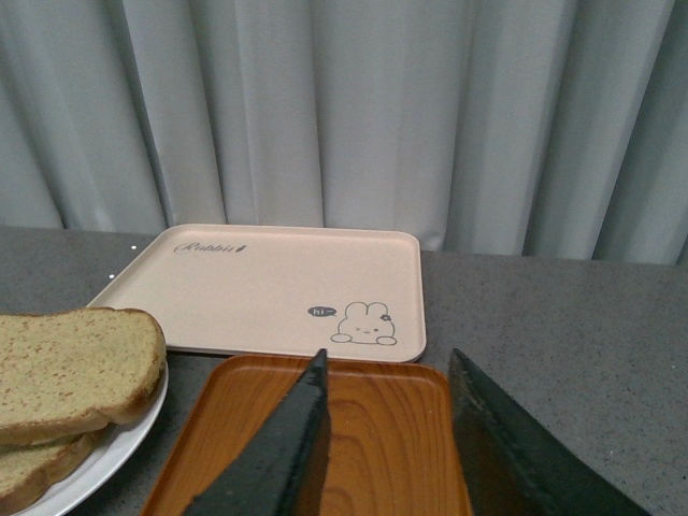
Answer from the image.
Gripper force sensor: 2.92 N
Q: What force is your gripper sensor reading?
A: 2.92 N
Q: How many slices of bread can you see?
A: I can see two slices of bread.
Q: Is the plate @ (119, 453) or is the spot at pixel (257, 406) the farther one from the camera?
A: The spot at pixel (257, 406)
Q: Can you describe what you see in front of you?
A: I see a brown wooden tray between my gripper fingers, with a pale pink tray decorated with a rabbit drawing behind it. On the left, there is sliced bread on a white plate. Light grey curtains hang in the background.
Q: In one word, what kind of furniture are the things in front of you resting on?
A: Table
